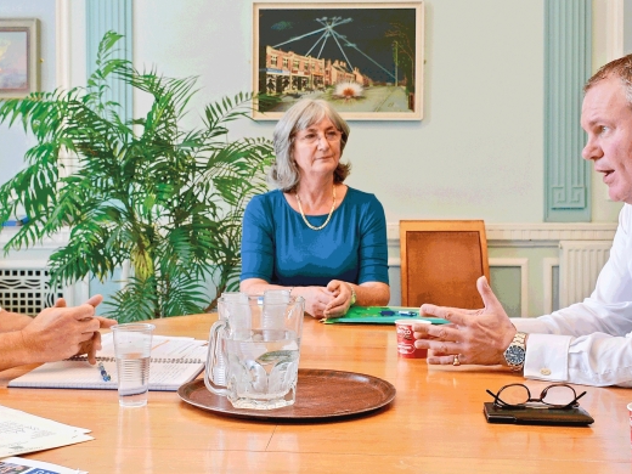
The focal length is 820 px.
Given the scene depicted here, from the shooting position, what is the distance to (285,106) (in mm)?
4351

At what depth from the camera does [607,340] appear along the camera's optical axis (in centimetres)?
157

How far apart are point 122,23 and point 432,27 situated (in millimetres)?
1644

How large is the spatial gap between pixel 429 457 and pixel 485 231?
10.7 feet

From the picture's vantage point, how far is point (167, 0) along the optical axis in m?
4.37

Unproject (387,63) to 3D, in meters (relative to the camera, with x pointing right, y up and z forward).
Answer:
(0.37, 0.91, 4.31)

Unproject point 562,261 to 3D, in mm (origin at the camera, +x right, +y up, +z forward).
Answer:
(1294, -131, 4330)

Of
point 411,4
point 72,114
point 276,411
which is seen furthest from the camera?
point 411,4

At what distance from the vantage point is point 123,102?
4.41 m

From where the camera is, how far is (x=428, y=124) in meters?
4.34

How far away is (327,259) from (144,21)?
2.12 m

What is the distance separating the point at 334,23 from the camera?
4.31 m

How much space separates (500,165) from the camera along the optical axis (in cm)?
433

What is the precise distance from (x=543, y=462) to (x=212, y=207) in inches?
106

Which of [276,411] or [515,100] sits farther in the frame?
[515,100]

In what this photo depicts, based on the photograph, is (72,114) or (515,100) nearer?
(72,114)

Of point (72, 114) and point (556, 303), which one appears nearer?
point (72, 114)

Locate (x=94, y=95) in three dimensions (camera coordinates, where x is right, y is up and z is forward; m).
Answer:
(-0.96, 0.61, 3.54)

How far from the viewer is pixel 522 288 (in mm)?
4373

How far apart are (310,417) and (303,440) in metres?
0.08

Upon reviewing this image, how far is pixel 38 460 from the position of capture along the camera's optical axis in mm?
1075

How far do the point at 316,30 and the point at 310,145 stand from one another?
1.47 meters

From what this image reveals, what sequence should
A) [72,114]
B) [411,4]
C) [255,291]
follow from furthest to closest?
[411,4] > [72,114] > [255,291]
